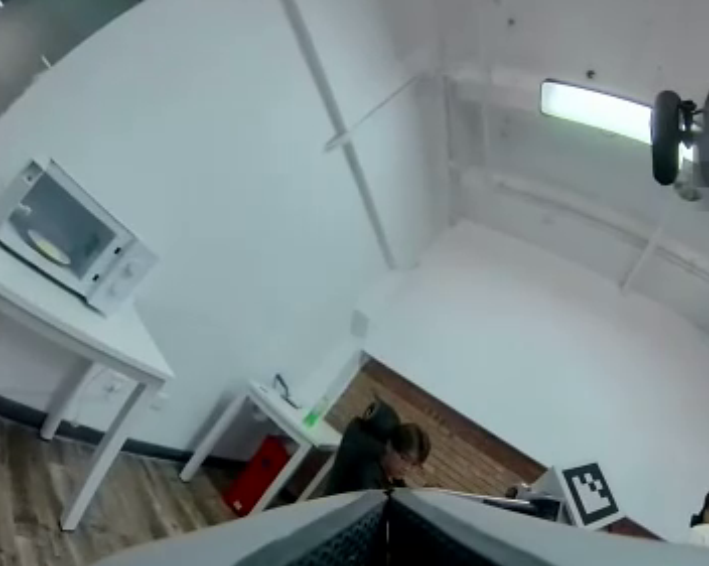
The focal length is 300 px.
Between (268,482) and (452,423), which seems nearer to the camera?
(268,482)

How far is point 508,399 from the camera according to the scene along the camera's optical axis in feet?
6.20

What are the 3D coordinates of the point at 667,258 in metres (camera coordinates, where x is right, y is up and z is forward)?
(2.347, 0.299, 1.656)

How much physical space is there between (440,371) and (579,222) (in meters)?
1.68

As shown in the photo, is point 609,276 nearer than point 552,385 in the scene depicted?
No

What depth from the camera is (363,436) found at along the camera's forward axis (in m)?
1.25

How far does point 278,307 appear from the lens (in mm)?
1919

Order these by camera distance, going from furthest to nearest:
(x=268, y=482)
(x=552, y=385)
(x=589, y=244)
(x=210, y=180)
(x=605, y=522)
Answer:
(x=589, y=244), (x=552, y=385), (x=268, y=482), (x=210, y=180), (x=605, y=522)

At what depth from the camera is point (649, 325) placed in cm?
181.1

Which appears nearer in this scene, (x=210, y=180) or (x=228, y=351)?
(x=210, y=180)

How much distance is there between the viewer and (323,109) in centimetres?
160.9

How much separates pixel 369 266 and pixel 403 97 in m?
1.24

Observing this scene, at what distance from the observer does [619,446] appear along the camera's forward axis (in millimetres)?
1429

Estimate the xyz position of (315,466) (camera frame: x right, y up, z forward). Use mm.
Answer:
(-355, -1494, 2222)

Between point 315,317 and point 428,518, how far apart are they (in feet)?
7.09

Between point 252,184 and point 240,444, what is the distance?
1827mm

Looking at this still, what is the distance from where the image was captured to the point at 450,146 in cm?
243.7

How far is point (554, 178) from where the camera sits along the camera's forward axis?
2.12 metres

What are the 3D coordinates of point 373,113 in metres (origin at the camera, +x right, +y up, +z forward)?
(0.099, 1.034, 1.786)

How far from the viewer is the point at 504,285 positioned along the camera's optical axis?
7.963ft

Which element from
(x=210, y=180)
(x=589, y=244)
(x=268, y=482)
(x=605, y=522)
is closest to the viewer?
(x=605, y=522)

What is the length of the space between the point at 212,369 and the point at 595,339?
2724 mm

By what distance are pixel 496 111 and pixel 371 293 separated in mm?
1773
